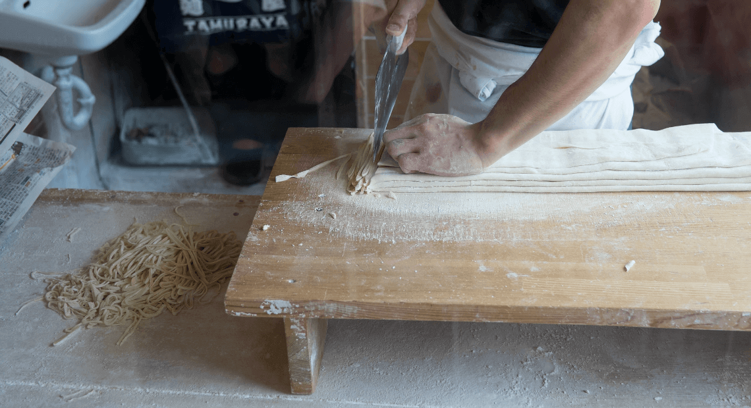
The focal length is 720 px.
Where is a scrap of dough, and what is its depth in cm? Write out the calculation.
Pixel: (309, 170)
Edge pixels: (274, 181), (350, 154)
Size in pixels = sqrt((350 - 274)^2 + (181 - 154)^2) = 81 px
Real size ≈ 8.5 cm
Depth = focal length * real size / size in pixels = 720 * 8.5 / 81 = 75.6 cm
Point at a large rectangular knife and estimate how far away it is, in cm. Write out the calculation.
Pixel: (388, 86)
Edge pixels: (373, 160), (405, 29)
Size in pixels = sqrt((405 - 373)^2 + (160 - 29)^2) = 135 px
Real size ≈ 14.2 cm
Depth = focal length * real size / size in pixels = 720 * 14.2 / 135 = 75.7 cm
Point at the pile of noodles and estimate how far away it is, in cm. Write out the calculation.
Pixel: (145, 277)
Edge pixels: (49, 306), (241, 243)
Size in pixels = sqrt((241 - 49)^2 + (306 - 243)^2) = 202 px
Real size ≈ 23.5 cm
Depth = focal length * real size / size in pixels = 720 * 23.5 / 202 = 83.8 cm
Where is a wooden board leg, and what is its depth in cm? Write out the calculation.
Pixel: (304, 352)
Edge pixels: (302, 393), (305, 318)
Size in pixels = sqrt((305 - 302)^2 + (393 - 318)^2) = 75 px
Real size ≈ 7.0 cm
Depth = focal length * real size / size in pixels = 720 * 7.0 / 75 = 67.2 cm
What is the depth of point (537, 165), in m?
0.723
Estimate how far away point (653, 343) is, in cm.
75.4
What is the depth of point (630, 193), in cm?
71.9
